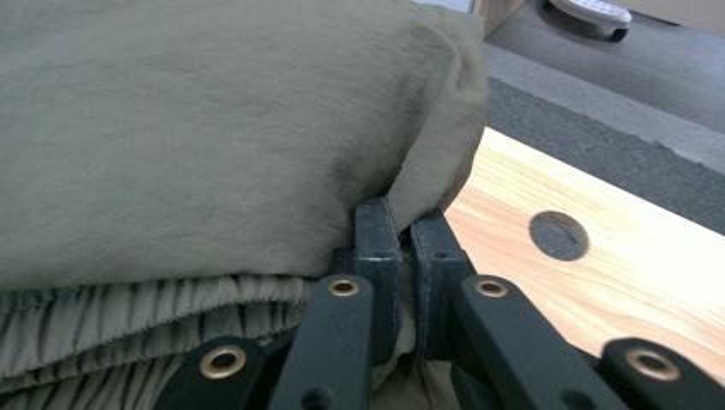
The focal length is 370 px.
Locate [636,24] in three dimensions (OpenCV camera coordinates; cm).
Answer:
(121.0, -79.2, 162.1)

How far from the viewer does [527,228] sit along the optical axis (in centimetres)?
31.9

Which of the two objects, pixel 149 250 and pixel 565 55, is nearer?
pixel 149 250

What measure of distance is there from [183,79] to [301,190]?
0.143 ft

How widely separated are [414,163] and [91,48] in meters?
0.097

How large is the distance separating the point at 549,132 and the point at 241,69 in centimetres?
133.0

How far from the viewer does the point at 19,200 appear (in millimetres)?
84

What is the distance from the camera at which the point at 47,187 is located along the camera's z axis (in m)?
0.084

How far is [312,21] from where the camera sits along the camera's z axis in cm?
10.4

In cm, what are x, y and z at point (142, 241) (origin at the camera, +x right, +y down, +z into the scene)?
(-4.8, 0.8, 8.1)

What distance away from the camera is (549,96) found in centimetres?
134.6

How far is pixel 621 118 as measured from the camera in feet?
4.193

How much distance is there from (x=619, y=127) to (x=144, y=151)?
1514 millimetres

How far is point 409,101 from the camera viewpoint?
10.1 centimetres

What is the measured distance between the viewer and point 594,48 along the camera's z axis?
1.526 m

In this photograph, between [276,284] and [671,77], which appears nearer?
[276,284]

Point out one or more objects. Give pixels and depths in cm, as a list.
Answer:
- tabletop (558, 236): 31.5 cm

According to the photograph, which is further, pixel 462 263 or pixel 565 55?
pixel 565 55
